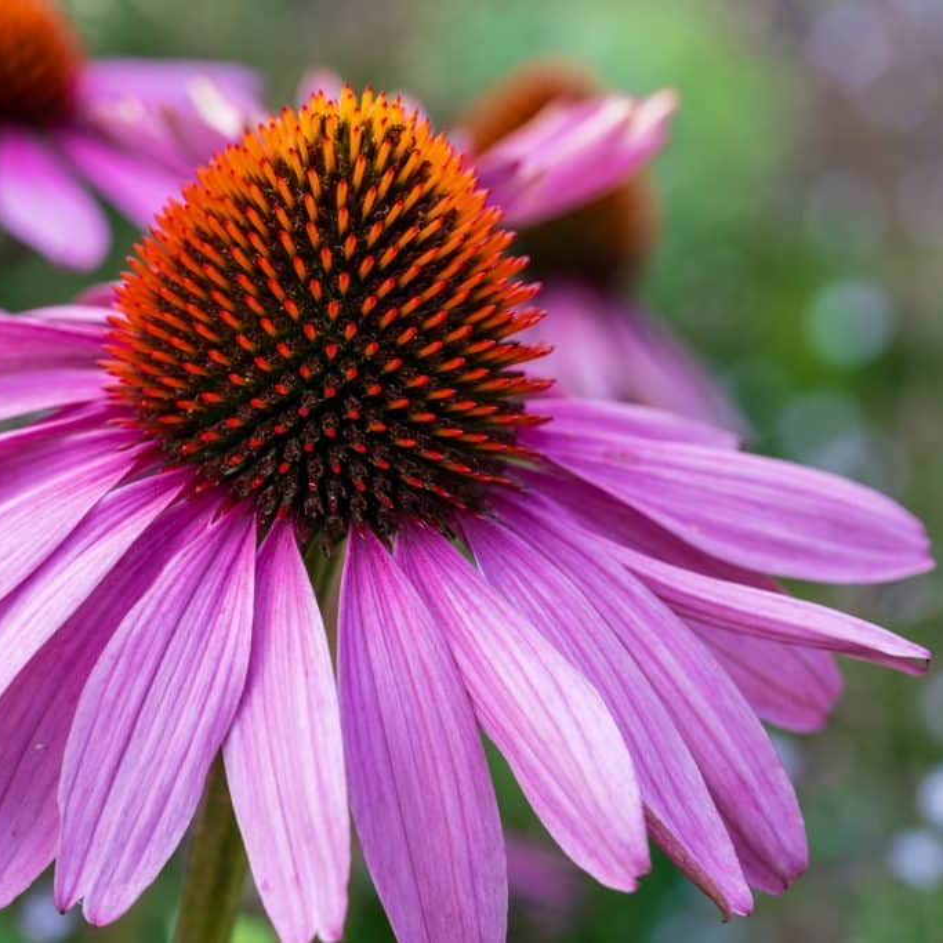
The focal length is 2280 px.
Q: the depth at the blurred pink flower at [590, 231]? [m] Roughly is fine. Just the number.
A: 0.30
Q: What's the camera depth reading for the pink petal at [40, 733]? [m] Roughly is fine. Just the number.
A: 0.15
